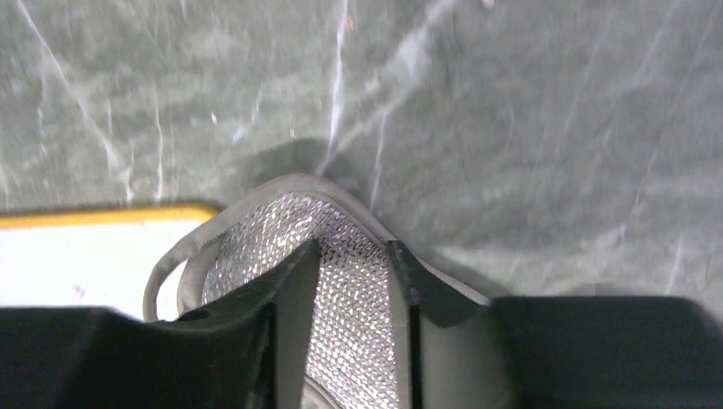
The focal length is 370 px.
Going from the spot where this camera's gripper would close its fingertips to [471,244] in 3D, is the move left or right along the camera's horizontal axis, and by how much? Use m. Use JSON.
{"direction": "right", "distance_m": 0.048}

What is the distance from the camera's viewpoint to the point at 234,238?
0.161 meters

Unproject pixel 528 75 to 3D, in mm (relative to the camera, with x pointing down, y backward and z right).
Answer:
(-45, -130, 56)

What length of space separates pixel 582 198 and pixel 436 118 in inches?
2.50

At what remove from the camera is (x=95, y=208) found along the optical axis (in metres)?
0.180

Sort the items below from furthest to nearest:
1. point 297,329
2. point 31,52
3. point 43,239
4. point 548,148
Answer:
1. point 43,239
2. point 31,52
3. point 548,148
4. point 297,329

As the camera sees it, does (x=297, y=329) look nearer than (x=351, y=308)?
Yes

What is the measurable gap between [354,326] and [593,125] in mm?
124

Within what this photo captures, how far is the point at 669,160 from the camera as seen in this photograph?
0.131 metres

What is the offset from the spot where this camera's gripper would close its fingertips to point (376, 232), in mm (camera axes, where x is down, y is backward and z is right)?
(-7, -3, 9)

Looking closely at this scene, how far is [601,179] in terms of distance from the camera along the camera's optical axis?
13.7 cm

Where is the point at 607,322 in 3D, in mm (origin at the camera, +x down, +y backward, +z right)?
(11, -33, 21)

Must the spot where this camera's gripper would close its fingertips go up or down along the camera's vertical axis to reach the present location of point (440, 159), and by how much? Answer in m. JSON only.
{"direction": "up", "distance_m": 0.035}

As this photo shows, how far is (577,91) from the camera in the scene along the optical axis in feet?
0.422

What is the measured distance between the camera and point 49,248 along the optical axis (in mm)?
192

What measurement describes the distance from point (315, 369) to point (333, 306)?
0.035m

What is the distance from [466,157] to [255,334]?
0.338 feet

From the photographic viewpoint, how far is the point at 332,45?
13.7 centimetres

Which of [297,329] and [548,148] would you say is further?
[548,148]

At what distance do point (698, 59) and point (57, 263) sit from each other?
0.295 metres

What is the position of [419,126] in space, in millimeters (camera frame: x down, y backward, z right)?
(-29, -141, 19)

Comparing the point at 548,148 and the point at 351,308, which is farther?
the point at 351,308

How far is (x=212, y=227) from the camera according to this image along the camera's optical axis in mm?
161

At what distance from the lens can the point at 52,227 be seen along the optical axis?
0.187 metres

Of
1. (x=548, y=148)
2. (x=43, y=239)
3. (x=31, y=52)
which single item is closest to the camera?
(x=548, y=148)

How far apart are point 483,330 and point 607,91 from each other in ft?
0.409

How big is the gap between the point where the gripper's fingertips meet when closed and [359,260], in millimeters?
9
